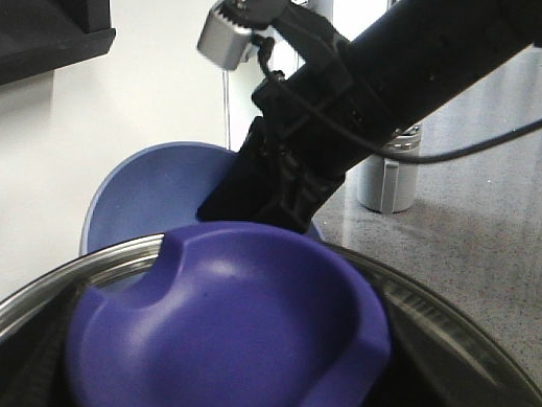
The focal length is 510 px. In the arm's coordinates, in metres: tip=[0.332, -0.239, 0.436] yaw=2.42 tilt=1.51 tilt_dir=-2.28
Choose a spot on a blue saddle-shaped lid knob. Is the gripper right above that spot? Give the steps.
Blue saddle-shaped lid knob: at (250, 338)
Going straight down, the gripper lands at: (222, 317)
Offset right in the image ≈ 0.006 m
Offset up in the image ≈ -0.017 m
Image right, in the arm's axes = (cos(yaw), sin(yaw)) = (cos(2.42), sin(2.42)) = (-0.751, 0.661)
Image up, in the arm's axes = (-sin(yaw), cos(yaw)) = (-0.661, -0.751)
Move = offset right × image right + offset up × image up = 0.006 × (-0.751, 0.661) + (-0.017) × (-0.661, -0.751) = (0.007, 0.017) m
Target = tip + move = (0.332, -0.239) + (0.007, 0.017) = (0.339, -0.222) m
Distance to move = √(0.007² + 0.017²) = 0.018 m
Lined up (within 0.02 m)? 0.018 < 0.02, so yes
